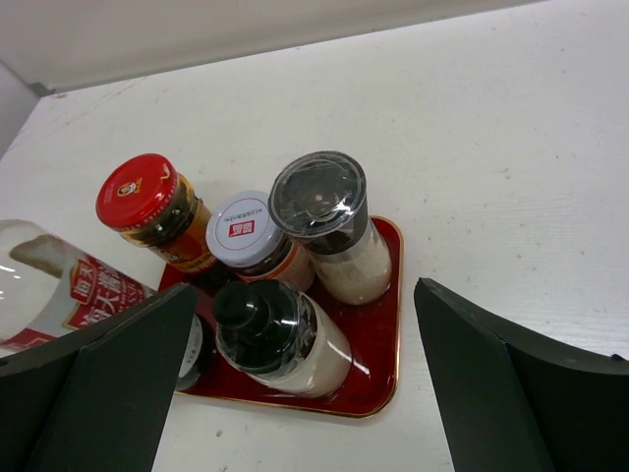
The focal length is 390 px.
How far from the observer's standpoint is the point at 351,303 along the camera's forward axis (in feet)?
1.07

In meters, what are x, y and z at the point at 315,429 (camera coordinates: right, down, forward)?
(0.000, 0.146, 0.297)

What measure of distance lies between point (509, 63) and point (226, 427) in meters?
0.46

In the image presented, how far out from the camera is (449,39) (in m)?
0.46

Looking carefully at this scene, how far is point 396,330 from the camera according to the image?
0.30 meters

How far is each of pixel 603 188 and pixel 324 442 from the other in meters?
0.31

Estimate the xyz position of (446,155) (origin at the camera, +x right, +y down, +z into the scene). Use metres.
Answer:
(0.129, -0.082, 0.380)

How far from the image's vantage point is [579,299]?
0.935 feet

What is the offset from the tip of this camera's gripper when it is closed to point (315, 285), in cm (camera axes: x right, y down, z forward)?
(0.5, 2.3, 20.2)

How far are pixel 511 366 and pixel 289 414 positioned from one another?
26.7 cm

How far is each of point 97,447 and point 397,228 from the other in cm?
28.2

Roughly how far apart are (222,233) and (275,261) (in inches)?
1.76

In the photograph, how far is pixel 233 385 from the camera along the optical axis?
330 millimetres

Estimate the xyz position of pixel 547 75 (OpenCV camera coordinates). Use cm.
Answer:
(23.7, -16.8, 39.0)

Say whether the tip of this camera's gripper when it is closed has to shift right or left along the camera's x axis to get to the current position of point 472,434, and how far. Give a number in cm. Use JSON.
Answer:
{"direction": "right", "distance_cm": 4.4}

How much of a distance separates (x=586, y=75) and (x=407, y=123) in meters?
0.18

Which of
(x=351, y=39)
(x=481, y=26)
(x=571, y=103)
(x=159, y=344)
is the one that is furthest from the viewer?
(x=351, y=39)

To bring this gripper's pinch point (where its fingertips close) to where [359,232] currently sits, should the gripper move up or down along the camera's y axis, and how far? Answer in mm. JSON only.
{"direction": "up", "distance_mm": 24}

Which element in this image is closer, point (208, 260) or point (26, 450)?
point (26, 450)

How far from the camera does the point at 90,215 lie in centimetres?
49.9

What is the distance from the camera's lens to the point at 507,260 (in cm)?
31.4

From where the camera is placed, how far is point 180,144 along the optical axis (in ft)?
1.69

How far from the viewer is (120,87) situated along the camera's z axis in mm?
636

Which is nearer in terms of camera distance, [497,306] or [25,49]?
[497,306]

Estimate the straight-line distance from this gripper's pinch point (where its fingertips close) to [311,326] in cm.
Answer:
8.6

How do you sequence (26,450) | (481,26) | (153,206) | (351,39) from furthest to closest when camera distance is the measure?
1. (351,39)
2. (481,26)
3. (153,206)
4. (26,450)

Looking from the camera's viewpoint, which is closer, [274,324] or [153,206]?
[274,324]
